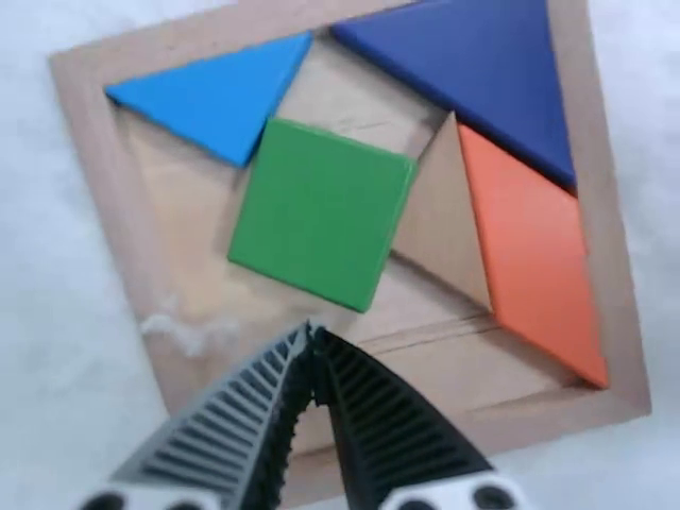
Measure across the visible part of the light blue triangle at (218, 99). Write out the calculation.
True size ≈ 2.4 cm
Opposite edges: (207, 58), (236, 166)
Size in the image = sqrt((236 - 207)^2 + (166 - 58)^2) = 112 px
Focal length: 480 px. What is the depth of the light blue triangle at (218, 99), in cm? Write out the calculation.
Depth = focal length * true size / size in the image = 480 * 2.4 / 112 = 10.3 cm
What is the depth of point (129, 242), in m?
0.117
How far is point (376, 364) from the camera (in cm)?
10.5
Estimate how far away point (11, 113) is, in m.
0.115
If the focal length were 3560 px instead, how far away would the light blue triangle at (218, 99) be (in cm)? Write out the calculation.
Depth = focal length * true size / size in the image = 3560 * 2.4 / 112 = 76.3 cm
